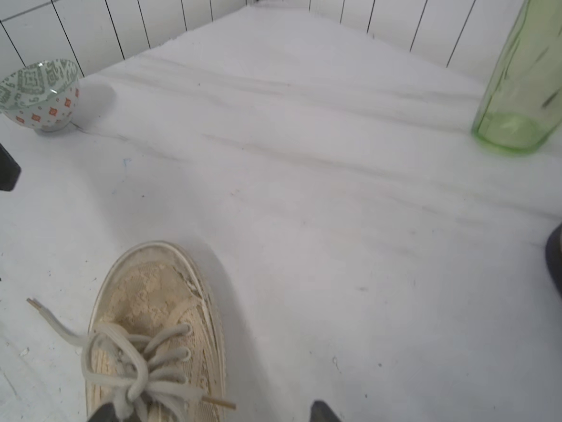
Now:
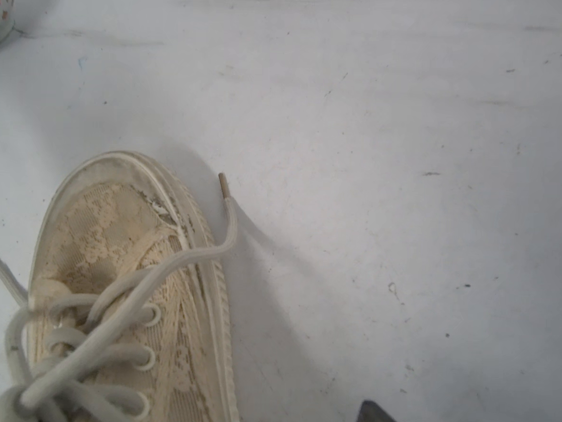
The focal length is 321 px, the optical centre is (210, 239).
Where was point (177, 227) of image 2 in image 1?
[201, 300]
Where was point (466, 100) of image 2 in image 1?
[387, 245]
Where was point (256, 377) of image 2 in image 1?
[240, 413]
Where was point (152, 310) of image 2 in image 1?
[186, 351]
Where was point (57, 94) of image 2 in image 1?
[104, 181]
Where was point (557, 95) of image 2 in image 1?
[438, 253]
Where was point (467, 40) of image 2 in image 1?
[390, 207]
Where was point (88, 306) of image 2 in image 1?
[142, 342]
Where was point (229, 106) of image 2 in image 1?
[235, 218]
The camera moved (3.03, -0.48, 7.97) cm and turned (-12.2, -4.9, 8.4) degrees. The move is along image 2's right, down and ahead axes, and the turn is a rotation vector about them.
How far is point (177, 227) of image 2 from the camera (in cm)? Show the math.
Same point in image 1: (201, 300)
Lens distortion: small
Without the rotation = (201, 300) rotated by (12.2, 4.9, -8.4) degrees = (232, 230)
Parallax in x = 232 − 177 = 55 px
Pixels from centre = 232 − 210 = 22 px
Depth = (focal length × move right − pixels from centre × move ahead) ÷ parallax = (321 × 3.03 − 22 × 7.97) ÷ 55 = (972.63 − 175.34) ÷ 55 = 797.29 ÷ 55 = 14.5 cm
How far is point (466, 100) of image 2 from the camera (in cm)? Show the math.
Same point in image 1: (387, 245)
Lens distortion: small, but non-square pixels can throw off triangulation
Depth ≈ 17.4 cm
